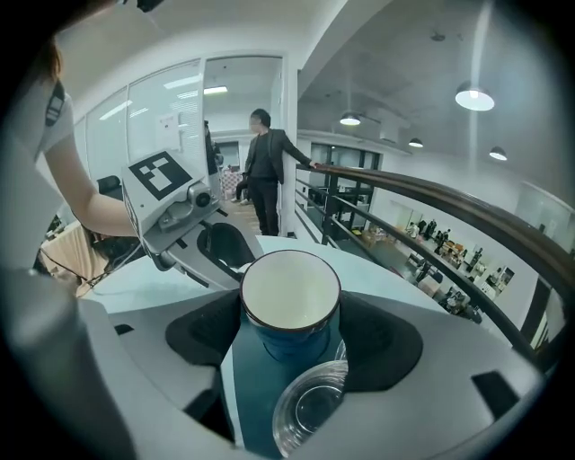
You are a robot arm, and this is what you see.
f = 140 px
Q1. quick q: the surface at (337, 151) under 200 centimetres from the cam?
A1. No

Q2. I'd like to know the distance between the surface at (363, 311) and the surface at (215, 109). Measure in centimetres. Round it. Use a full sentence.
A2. A string stretched from the surface at (363, 311) to the surface at (215, 109) would measure 506 centimetres.

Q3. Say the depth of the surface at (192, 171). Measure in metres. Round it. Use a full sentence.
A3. The camera is separated from the surface at (192, 171) by 0.14 metres.

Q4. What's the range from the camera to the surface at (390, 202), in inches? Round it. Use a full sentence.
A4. The distance between the lens and the surface at (390, 202) is 217 inches.

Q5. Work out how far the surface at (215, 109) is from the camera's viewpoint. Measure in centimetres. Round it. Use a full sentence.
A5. The surface at (215, 109) sits 295 centimetres from the camera.

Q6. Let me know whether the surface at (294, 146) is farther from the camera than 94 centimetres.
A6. Yes

